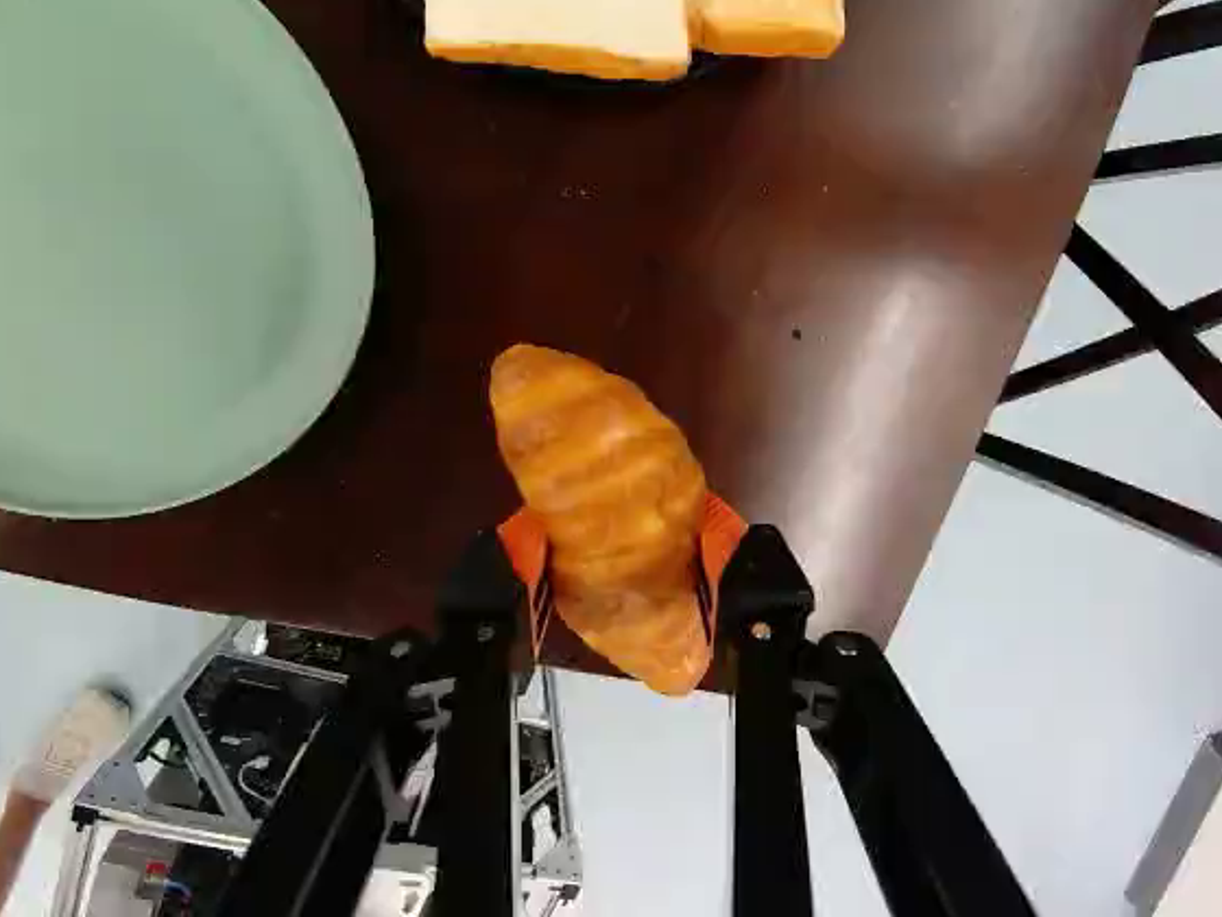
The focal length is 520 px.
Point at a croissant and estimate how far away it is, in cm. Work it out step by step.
Pixel: (603, 468)
Opposite edges: (549, 537), (704, 482)
Size in pixels = sqrt((704 - 549)^2 + (537 - 482)^2) = 164 px
Real size: about 5.0 cm
Depth = focal length * real size / size in pixels = 520 * 5.0 / 164 = 15.9 cm
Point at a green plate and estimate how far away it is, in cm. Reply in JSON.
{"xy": [136, 217], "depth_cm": 22.3}
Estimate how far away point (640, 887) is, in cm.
130.2
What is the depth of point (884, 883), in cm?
9.5
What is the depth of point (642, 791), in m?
1.235
